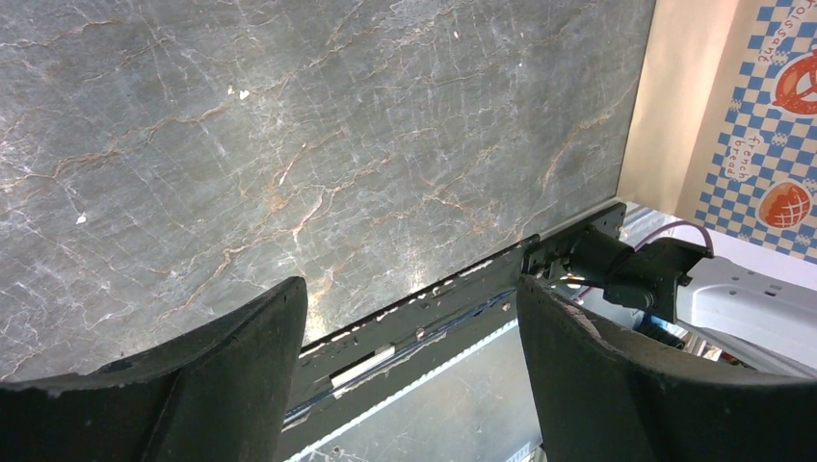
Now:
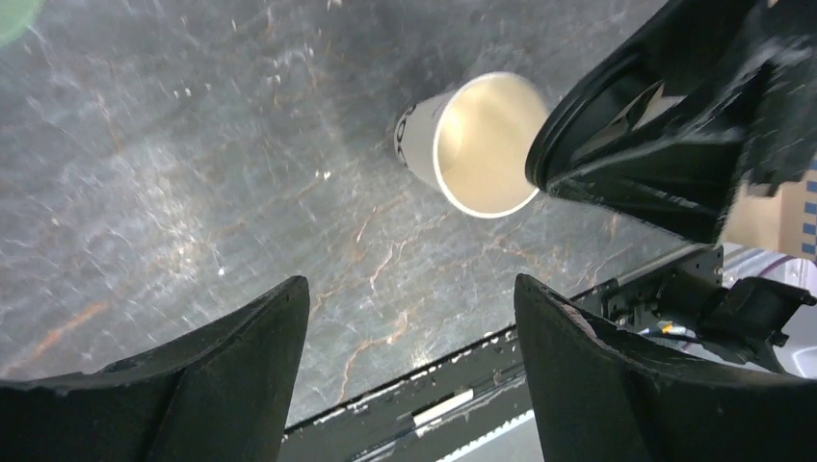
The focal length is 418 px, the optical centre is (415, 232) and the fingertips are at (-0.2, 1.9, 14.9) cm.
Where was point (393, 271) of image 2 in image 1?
[321, 223]
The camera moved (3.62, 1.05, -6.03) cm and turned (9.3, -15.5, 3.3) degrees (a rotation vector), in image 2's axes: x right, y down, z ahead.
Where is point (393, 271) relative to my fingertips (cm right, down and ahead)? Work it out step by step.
In image 1: (321, 223)
Lens distortion: small
With the camera's turn undone = (321, 223) rotated by (-9.3, 15.5, -3.3) degrees = (437, 293)
Parallax in x = 437 - 393 = 44 px
Pixels from centre = 437 - 415 = 22 px
Depth = (focal length * move right - pixels from centre * move ahead) / parallax = (418 * 3.62 - 22 * (-6.03)) / 44 = (1513.16 - (-132.66)) / 44 = 1645.82 / 44 = 37.4 cm
Right of the camera = (x - centre x) * depth / focal length = (393 - 415) * 37.4 / 418 = -2.0 cm
Down from the camera = (y - centre y) * depth / focal length = (271 - 232) * 37.4 / 418 = 3.5 cm
From the fingertips = (right, down, depth) - fingertips = (-2.0, 3.5, 37.4) - (-0.2, 1.9, 14.9) = (-1.8, 1.6, 22.5) cm
Between the fingers? no
